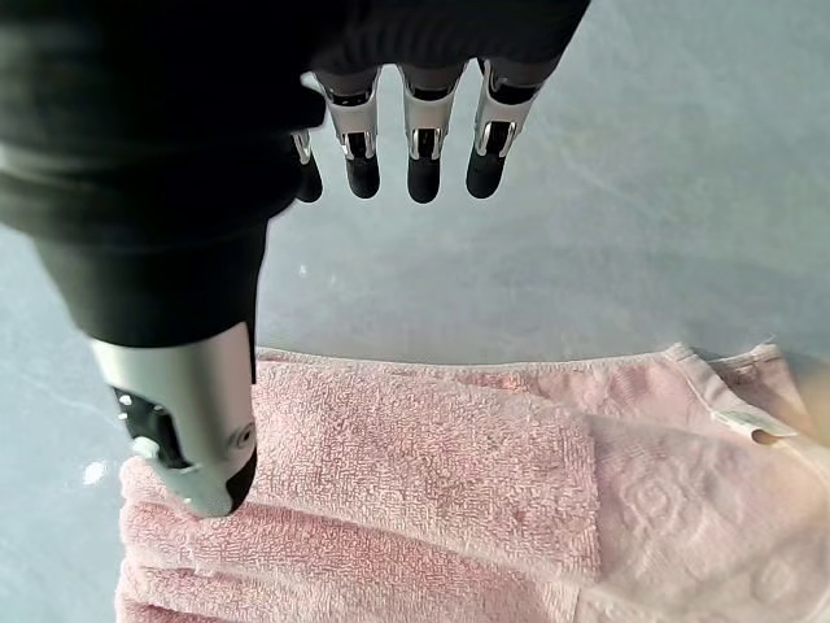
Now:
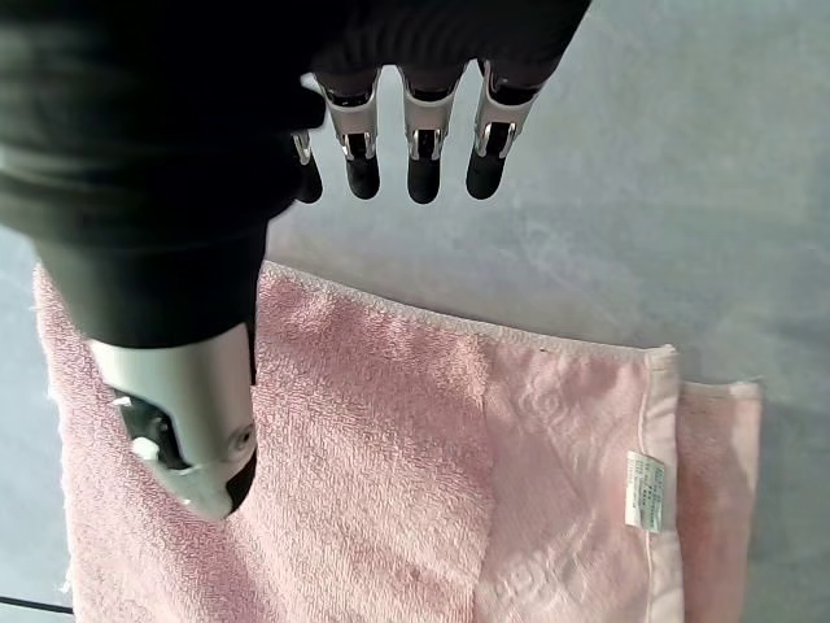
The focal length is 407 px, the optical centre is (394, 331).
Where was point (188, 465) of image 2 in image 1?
on the gripper
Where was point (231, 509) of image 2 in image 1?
on the gripper
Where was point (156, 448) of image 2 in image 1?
on the gripper
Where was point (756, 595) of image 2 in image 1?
out of view
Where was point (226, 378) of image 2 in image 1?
on the gripper
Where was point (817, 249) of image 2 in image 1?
out of view
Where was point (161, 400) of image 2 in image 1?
on the gripper
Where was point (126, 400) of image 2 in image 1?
on the gripper
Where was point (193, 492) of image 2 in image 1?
on the gripper
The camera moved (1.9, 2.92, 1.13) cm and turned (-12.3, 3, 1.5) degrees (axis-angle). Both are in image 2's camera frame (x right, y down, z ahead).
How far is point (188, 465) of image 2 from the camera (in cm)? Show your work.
In image 1: it moves with the camera, so can't triangulate
Depth ≈ 7.2 cm
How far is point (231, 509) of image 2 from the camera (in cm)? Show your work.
In image 1: it moves with the camera, so can't triangulate
Depth ≈ 8.7 cm
